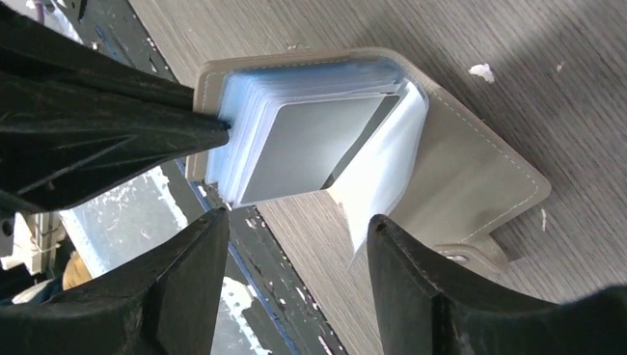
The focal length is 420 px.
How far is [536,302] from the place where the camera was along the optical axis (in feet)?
0.23

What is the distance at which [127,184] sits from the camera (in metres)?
0.46

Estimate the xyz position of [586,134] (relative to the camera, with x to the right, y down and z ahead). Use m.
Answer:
(0.097, -0.015, 0.149)

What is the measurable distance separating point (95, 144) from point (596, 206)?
0.611 feet

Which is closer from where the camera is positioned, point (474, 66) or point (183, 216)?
point (474, 66)

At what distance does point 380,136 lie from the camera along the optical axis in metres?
0.19

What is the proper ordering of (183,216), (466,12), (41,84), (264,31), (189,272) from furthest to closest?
(183,216), (264,31), (466,12), (41,84), (189,272)

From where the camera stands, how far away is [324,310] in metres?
0.30

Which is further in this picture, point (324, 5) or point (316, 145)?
point (324, 5)

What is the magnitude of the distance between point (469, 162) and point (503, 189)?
0.02 metres

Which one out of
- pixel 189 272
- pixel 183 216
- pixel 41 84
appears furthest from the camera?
pixel 183 216

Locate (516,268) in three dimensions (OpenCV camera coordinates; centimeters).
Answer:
(9.0, 4.0, 18.7)

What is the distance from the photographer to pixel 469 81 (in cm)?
17.0

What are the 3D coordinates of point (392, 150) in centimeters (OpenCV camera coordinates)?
(3.5, -1.2, 18.7)

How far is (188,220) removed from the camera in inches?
15.21

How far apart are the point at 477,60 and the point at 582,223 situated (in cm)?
7.5

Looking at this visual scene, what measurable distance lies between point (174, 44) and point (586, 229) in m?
0.28

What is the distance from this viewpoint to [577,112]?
0.487 feet

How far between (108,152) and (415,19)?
13.7cm

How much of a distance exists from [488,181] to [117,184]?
0.502 ft

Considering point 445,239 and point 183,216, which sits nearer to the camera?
point 445,239

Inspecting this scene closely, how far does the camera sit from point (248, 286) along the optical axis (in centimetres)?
35.3

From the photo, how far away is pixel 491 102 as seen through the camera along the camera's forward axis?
0.550ft
